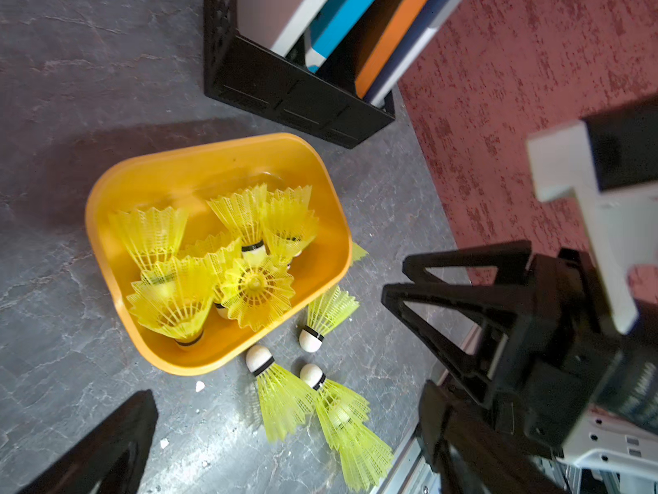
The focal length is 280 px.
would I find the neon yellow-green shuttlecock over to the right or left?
left
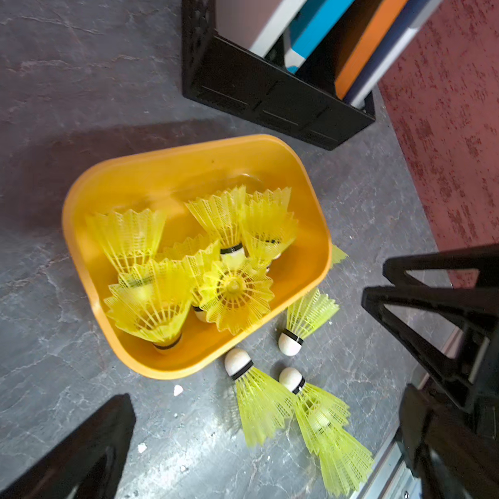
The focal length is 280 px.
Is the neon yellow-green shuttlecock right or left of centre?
left
